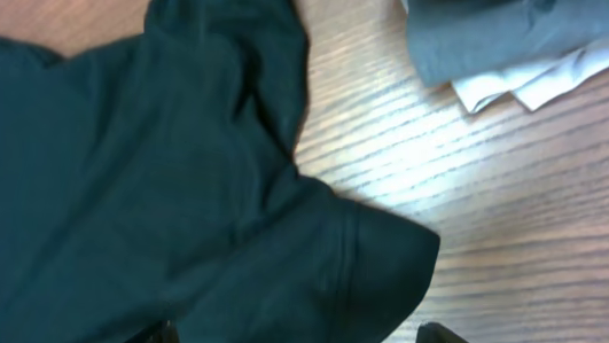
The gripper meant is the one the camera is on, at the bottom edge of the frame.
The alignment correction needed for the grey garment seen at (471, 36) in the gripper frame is 82 mm to the right and 71 mm up.
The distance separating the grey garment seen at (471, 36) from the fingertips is 162 mm.
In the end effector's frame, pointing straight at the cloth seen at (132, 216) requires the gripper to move down.
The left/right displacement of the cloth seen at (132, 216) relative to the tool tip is 147 mm to the left.
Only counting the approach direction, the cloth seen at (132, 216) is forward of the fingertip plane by 224 mm.
